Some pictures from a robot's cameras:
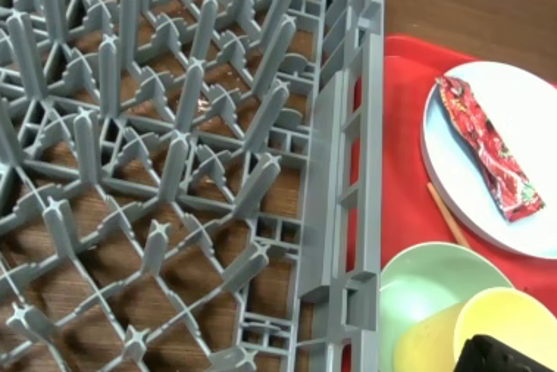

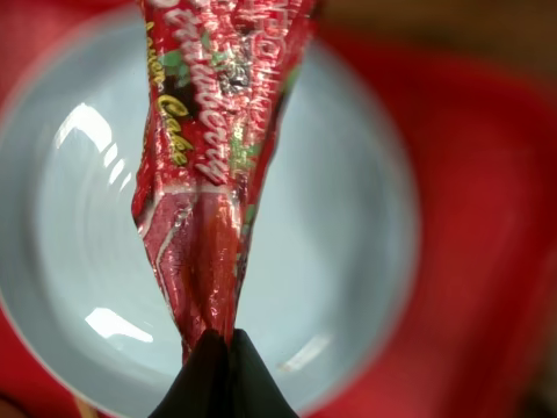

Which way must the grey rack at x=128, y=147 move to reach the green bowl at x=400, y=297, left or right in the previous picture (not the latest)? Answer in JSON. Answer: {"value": "right"}
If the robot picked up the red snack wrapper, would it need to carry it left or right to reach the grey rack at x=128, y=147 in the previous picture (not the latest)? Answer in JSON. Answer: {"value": "left"}
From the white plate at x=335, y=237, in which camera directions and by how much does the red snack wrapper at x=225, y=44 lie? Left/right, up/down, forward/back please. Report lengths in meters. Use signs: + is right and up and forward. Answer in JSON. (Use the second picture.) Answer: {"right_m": -0.045, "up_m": 0.050, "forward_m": -0.069}
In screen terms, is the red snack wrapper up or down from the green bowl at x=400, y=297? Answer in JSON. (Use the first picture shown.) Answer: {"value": "up"}
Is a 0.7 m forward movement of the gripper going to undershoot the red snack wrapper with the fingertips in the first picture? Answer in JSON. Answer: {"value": false}
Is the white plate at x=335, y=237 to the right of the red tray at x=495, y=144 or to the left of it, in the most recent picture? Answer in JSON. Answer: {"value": "left"}
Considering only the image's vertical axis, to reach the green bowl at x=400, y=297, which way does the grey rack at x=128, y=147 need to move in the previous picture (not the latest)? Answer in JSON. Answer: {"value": "down"}
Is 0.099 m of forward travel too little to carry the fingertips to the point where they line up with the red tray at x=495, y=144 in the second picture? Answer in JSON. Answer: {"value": false}
